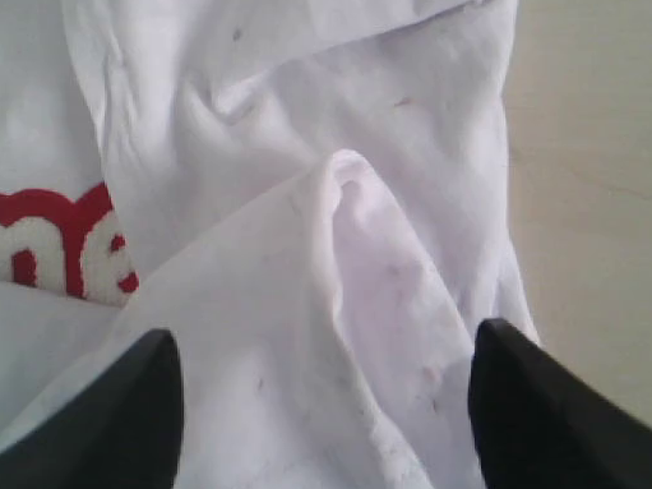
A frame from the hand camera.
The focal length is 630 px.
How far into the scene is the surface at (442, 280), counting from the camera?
Around 18.5 centimetres.
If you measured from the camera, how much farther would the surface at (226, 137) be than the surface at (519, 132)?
Around 2.8 centimetres.
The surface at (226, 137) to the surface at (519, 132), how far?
Around 9.4 centimetres.
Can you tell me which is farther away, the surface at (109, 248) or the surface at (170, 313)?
The surface at (109, 248).
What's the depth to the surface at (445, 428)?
Around 19.1 centimetres.
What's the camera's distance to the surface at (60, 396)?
Around 23.8 centimetres.
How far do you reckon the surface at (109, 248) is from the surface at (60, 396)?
Around 5.7 centimetres.
